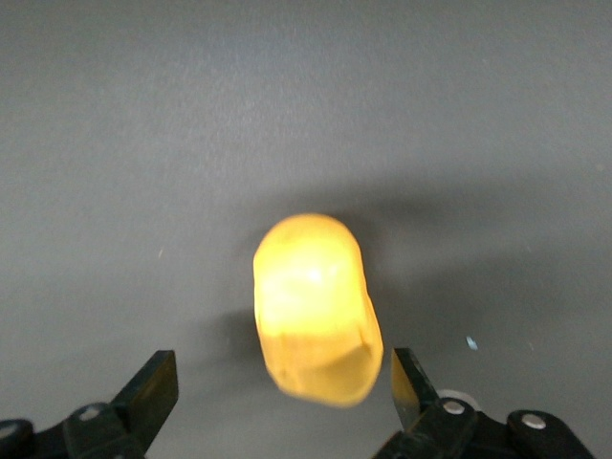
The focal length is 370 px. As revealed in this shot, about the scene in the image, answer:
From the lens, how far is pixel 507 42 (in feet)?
0.60

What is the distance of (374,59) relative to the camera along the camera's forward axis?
0.19 m

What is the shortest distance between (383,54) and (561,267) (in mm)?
148

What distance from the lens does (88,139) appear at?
19.6 cm

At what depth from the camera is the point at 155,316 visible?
21.1 centimetres

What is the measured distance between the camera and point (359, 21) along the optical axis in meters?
0.18

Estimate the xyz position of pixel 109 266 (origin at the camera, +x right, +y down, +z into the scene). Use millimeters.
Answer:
(-112, 18, 207)

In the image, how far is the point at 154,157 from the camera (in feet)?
0.64

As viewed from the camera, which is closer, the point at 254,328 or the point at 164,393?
the point at 164,393

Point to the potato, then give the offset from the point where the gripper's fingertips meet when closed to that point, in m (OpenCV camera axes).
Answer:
(311,301), offset (0.011, -0.033, -0.004)

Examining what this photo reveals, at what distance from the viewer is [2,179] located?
200mm

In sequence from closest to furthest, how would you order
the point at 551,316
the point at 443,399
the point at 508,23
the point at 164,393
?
the point at 443,399, the point at 164,393, the point at 508,23, the point at 551,316

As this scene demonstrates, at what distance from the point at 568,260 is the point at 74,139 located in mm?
274

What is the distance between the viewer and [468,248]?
0.20 m

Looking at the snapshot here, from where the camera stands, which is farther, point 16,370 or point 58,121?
point 16,370

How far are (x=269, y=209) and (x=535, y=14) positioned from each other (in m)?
0.16

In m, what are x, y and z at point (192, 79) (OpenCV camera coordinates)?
(-0.060, -0.079, 0.189)

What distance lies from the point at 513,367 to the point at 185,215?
0.20m
